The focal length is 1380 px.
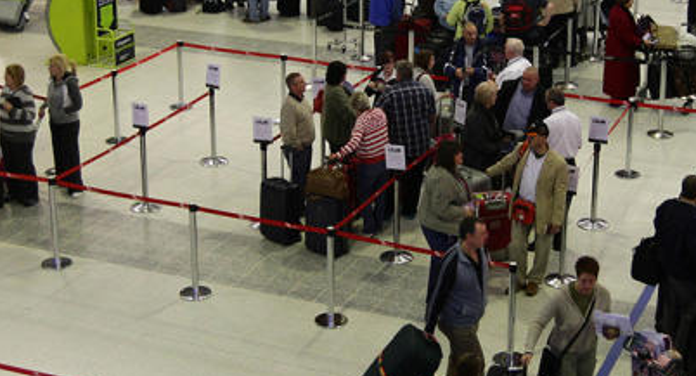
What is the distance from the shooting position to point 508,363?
9.81 meters

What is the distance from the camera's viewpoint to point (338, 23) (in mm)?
19196

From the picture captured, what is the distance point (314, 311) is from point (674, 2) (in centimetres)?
1172

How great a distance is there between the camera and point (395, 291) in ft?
37.6

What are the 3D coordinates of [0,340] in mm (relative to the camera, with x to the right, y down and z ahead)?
(-2649, 1163, 10736)

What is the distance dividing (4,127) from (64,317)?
2655mm

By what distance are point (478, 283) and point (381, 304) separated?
2.03 meters

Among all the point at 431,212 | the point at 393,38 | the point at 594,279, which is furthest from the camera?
the point at 393,38

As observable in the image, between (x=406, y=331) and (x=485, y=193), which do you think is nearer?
(x=406, y=331)

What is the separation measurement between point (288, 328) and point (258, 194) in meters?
2.75

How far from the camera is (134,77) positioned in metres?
17.2

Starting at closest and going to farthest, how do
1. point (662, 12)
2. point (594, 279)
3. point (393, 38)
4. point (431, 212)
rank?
1. point (594, 279)
2. point (431, 212)
3. point (393, 38)
4. point (662, 12)

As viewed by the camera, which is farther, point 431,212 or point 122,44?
point 122,44

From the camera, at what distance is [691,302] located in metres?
9.70

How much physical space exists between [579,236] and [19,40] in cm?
942

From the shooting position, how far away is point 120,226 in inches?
507

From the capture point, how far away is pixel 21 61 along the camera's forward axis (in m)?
17.7

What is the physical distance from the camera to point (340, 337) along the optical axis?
1074cm

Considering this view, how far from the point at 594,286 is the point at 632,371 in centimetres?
91

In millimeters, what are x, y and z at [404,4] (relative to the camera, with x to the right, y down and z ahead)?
(705, -2295, 17217)

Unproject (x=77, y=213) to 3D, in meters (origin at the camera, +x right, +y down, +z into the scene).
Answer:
(-2.55, 0.24, 13.17)

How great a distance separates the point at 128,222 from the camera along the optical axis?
510 inches

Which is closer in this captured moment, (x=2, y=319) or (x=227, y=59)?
(x=2, y=319)
